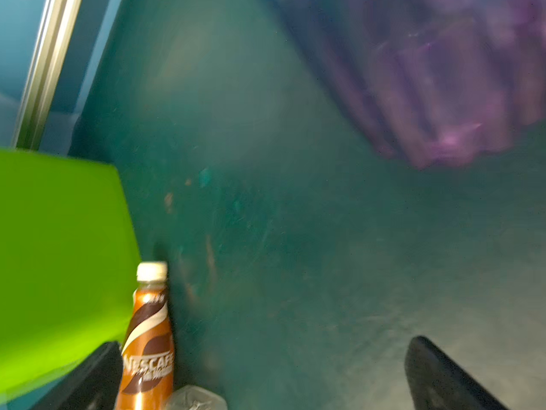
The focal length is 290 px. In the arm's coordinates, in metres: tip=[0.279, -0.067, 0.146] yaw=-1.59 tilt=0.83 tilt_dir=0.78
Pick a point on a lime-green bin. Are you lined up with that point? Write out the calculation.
Lime-green bin: at (11, 250)
Going straight down, the gripper lands at: (373, 280)
Offset right in the picture ≈ -0.308 m
Offset up in the picture ≈ 0.011 m
Picture right, in the arm's axes = (cos(yaw), sin(yaw)) = (cos(-1.59), sin(-1.59)) = (-0.019, -1.000)
Picture up, in the arm's axes = (-sin(yaw), cos(yaw)) = (1.000, -0.019)
Move = offset right * picture right + offset up * picture up = -0.308 * (-0.019, -1.000) + 0.011 * (1.000, -0.019) = (0.017, 0.308) m
Goal = tip + move = (0.279, -0.067) + (0.017, 0.308) = (0.296, 0.241) m
Length of the move = sqrt(0.017^2 + 0.308^2) = 0.308 m
Lined up (within 0.02 m)? 0.308 >= 0.02, so no
